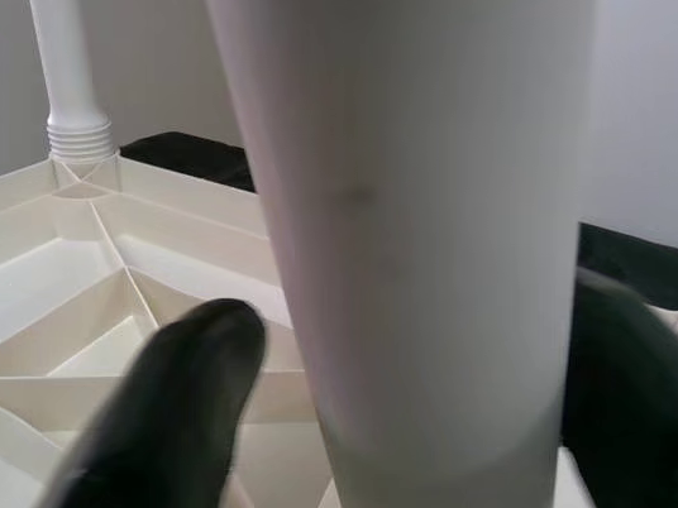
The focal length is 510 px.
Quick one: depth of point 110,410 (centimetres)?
About 6.5cm
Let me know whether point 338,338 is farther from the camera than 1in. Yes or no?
Yes
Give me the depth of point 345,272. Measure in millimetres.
About 56mm
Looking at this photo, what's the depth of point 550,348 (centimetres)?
About 6.1cm
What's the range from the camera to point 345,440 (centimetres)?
About 6.9cm
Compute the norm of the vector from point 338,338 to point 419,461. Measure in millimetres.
About 19mm
